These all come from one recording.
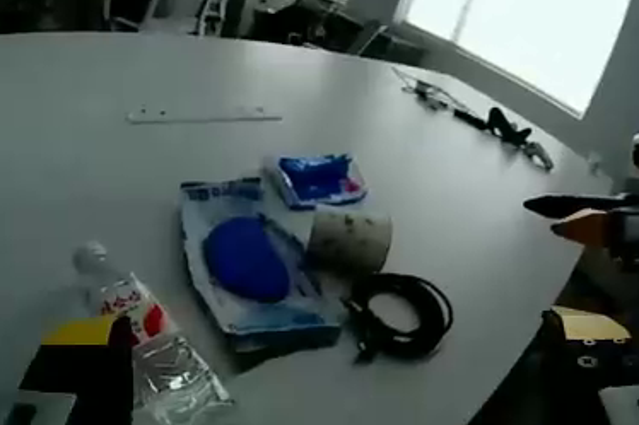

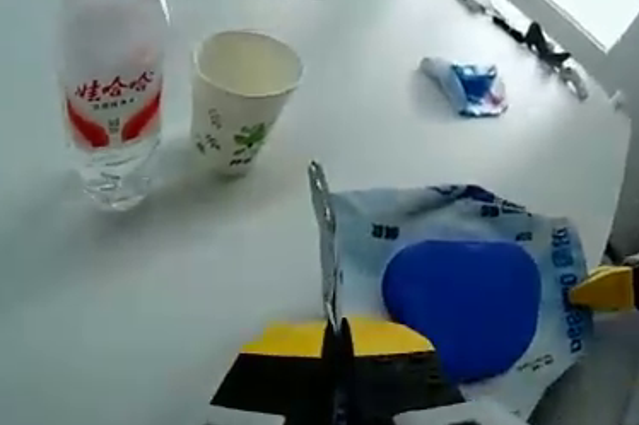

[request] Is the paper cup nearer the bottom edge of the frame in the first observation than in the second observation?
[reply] Yes
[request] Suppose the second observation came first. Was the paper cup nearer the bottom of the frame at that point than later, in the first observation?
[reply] No
